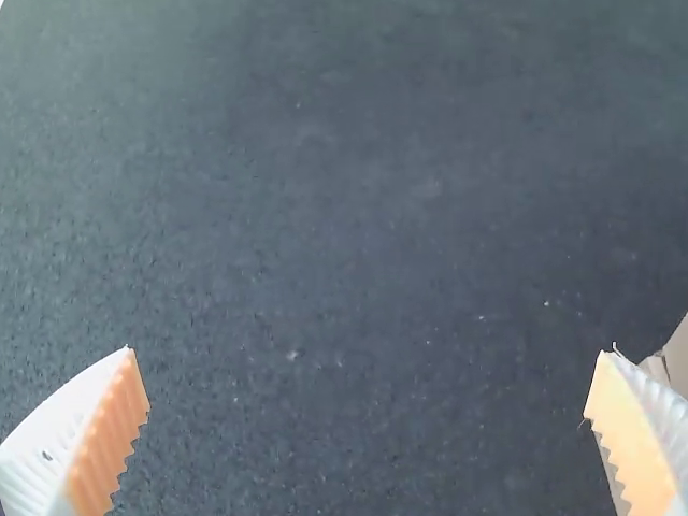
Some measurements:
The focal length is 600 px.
<question>Say the depth of the surface at [371, 80]. (Unit: metres)</question>
<answer>0.365</answer>
<question>How far away does the surface at [411, 97] sit from the point where this was shot? (Unit: metres)</question>
<answer>0.356</answer>
<question>camera to the surface at [377, 304] longer than camera to the surface at [476, 17]?</question>
<answer>no</answer>
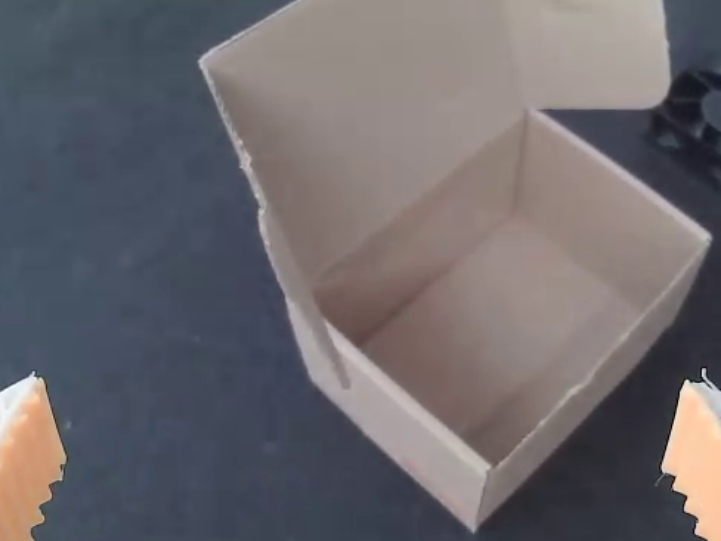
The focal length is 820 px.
<question>Say the depth of the surface at [169, 34]. (Unit: metres)</question>
<answer>0.637</answer>
<question>How far away does the surface at [22, 62] sit from the point where this was shot? (Unit: metres)</question>
<answer>0.638</answer>
<question>camera to the surface at [448, 410] longer than camera to the surface at [346, 50]?</question>
<answer>yes</answer>
